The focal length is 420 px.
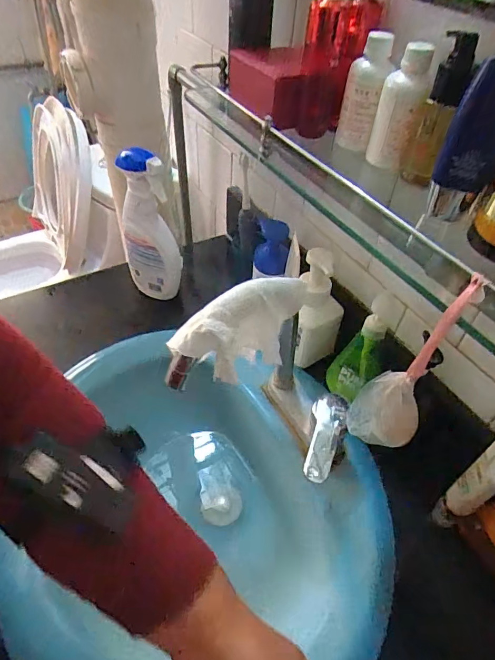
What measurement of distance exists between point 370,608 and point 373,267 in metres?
0.392

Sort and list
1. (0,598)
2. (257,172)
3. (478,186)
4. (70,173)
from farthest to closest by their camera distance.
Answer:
(70,173) > (257,172) > (0,598) > (478,186)

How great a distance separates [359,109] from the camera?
407mm

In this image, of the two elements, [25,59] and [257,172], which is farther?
[25,59]

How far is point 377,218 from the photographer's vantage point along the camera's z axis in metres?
0.441

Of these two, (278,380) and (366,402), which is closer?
(366,402)

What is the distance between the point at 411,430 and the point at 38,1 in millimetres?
1486

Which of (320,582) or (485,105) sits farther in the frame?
(320,582)

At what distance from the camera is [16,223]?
1.864m

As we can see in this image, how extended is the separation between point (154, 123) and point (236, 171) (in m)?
0.171

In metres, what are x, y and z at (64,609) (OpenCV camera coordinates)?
(-0.181, 0.277, 0.415)

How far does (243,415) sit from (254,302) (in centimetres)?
27.1

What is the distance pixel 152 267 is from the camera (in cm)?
66.5

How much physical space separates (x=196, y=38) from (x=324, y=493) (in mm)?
771

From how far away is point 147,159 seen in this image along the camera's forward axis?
21.31 inches

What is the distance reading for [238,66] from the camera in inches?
18.59

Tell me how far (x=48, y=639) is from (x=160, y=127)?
2.501 ft

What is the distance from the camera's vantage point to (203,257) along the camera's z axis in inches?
33.11

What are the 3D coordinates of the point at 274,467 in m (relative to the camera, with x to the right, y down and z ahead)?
(0.038, 0.196, 0.598)

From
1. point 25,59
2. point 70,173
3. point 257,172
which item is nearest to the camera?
point 257,172

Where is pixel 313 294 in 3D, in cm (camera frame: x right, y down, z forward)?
(8.6, -4.7, 55.2)

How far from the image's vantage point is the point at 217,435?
0.638m

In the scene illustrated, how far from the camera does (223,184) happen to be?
879mm
